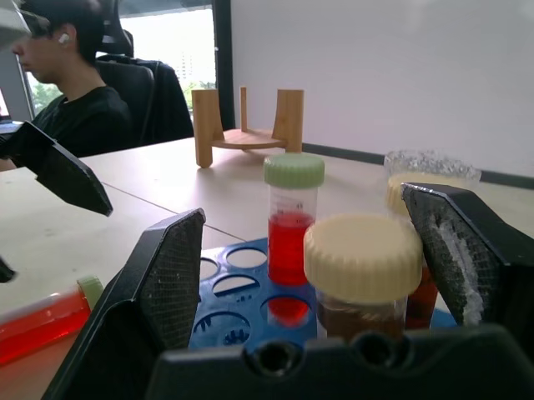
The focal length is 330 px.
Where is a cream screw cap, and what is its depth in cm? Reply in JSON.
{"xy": [362, 258], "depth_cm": 8.6}
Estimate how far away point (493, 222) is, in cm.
6.4
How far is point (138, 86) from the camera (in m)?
0.91
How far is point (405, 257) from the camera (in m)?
0.09
